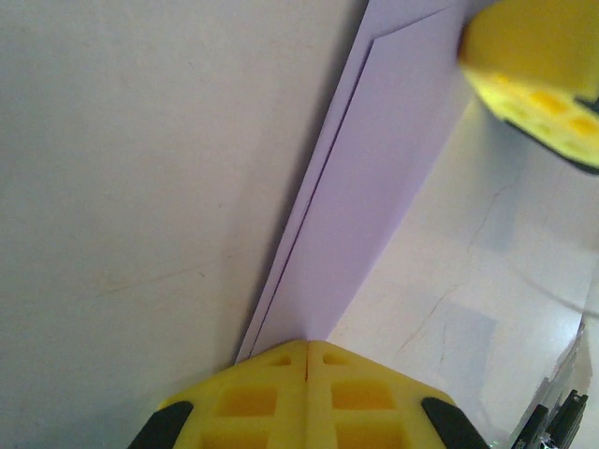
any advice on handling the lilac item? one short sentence Hold it lightly near the edge so it doesn't crease or tear.
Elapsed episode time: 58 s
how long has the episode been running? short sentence The episode has been running for 58 s.
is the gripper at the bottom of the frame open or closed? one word Closed
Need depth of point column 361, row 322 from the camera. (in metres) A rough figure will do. 0.11
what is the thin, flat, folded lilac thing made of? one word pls Paper
